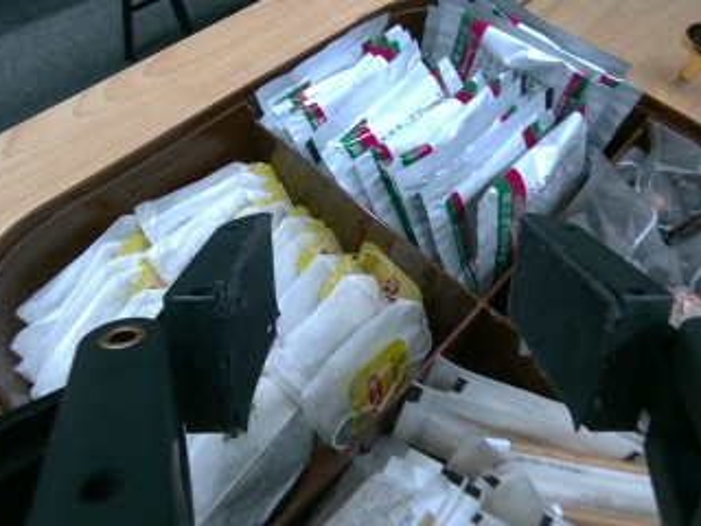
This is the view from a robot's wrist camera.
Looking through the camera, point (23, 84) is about 51.1 in away.
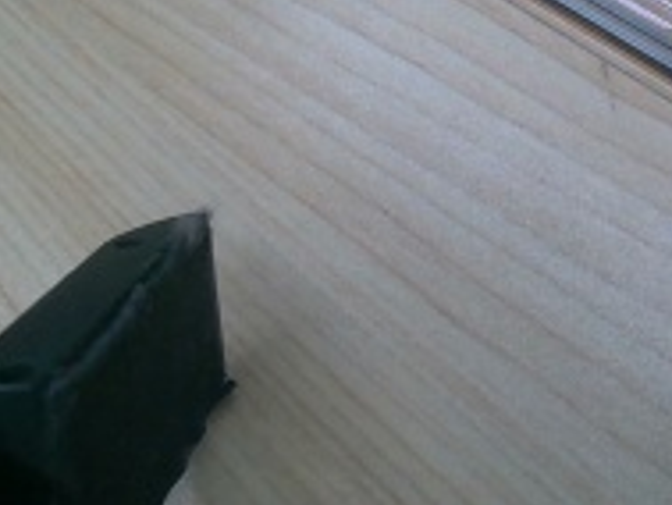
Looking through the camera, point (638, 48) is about 4.7 in away.
